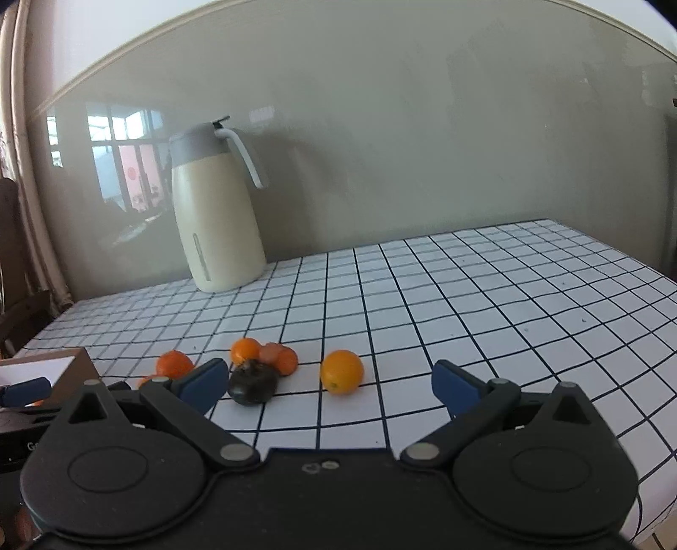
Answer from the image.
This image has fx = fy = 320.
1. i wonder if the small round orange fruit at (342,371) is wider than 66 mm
no
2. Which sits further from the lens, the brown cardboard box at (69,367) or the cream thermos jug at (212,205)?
cream thermos jug
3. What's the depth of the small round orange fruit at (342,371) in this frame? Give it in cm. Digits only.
22.9
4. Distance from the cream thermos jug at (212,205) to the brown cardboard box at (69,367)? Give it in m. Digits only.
0.306
